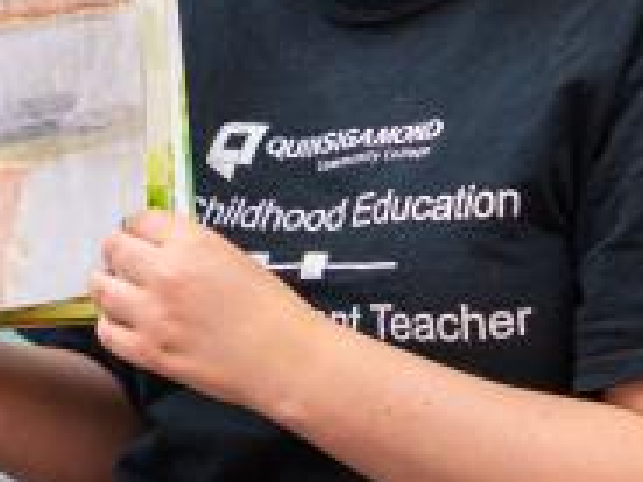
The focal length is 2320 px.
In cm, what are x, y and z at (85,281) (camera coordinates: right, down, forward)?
(-11, 2, 112)

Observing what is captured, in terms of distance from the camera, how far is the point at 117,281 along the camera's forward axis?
1.10m

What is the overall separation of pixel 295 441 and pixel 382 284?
0.31 ft

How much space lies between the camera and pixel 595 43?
116cm

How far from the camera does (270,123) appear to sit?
1275mm

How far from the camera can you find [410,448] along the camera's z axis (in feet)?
3.58

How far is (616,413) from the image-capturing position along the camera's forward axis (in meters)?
1.10

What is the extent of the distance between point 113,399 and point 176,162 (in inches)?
13.1

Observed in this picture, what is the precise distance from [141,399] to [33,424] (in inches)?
2.8

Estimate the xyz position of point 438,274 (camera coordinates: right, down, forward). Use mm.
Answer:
(58, 16, 1175)

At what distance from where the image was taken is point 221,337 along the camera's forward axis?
43.2 inches

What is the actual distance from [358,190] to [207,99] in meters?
0.15

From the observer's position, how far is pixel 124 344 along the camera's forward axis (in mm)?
1112

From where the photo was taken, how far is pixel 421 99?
121cm

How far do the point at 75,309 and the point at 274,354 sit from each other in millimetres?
106

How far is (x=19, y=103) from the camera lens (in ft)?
3.76

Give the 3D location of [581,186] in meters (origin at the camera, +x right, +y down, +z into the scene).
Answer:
(0.13, -0.03, 1.16)

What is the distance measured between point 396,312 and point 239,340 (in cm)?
12
